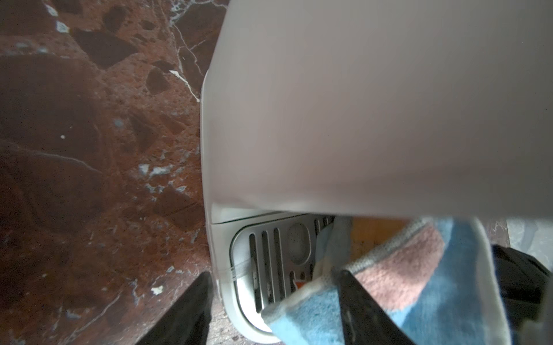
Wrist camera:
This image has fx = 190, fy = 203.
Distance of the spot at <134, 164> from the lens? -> 12.5 centimeters
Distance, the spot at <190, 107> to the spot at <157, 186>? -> 5.8 centimeters
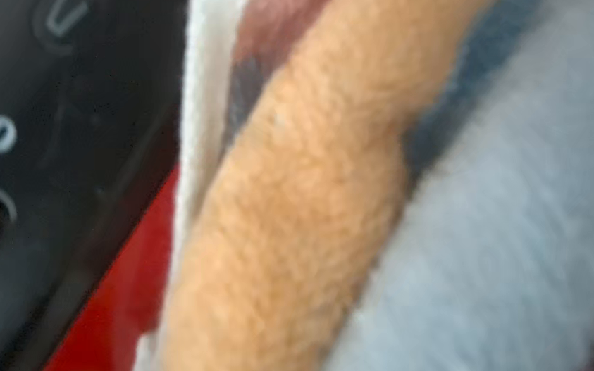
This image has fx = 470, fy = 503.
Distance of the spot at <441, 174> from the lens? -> 6.5 centimeters
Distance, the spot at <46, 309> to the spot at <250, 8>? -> 5.2 centimeters
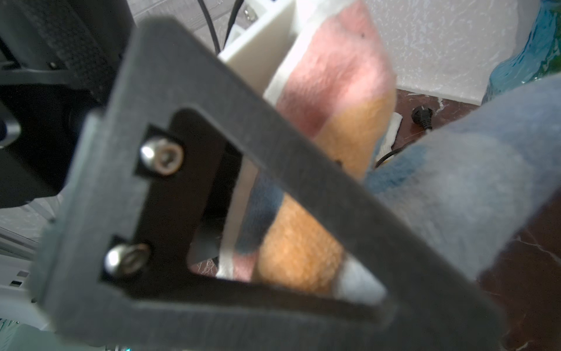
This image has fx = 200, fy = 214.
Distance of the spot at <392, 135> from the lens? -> 42.8 centimeters
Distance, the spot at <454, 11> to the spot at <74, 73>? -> 58.7 centimeters
